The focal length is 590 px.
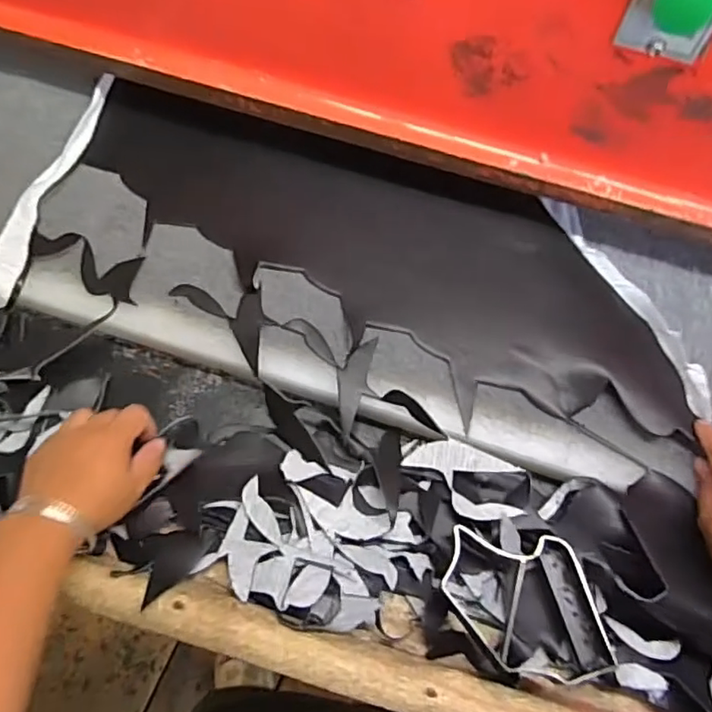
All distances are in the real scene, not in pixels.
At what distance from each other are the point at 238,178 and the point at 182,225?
80mm

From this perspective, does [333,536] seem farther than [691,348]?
No

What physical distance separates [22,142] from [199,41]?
214 mm

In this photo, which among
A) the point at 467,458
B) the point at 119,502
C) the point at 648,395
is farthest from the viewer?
the point at 648,395

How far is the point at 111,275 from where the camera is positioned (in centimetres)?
58.2

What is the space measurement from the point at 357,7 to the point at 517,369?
0.336m

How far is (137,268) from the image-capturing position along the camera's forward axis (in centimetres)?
58.9

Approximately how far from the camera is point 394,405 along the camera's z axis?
536 mm

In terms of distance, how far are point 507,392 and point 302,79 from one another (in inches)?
13.86

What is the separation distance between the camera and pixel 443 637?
18.32 inches

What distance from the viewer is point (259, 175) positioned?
25.13 inches

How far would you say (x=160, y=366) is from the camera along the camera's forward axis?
1.919ft

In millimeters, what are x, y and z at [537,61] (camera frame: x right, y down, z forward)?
(148, -239, 492)

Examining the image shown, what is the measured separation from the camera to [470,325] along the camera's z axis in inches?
26.92

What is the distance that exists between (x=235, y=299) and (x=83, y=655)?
102.3cm

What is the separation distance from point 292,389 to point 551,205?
0.338 metres

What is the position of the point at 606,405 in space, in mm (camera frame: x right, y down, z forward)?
(230, 46, 535)

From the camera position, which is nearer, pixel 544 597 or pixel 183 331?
pixel 544 597

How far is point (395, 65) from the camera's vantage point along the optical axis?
53.6 centimetres

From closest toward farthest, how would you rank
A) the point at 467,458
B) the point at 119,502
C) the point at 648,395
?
1. the point at 119,502
2. the point at 467,458
3. the point at 648,395

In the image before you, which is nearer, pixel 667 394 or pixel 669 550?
pixel 669 550

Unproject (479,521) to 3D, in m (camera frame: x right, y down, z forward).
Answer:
(0.106, 0.142, 0.499)

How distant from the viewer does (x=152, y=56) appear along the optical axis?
61.0 centimetres
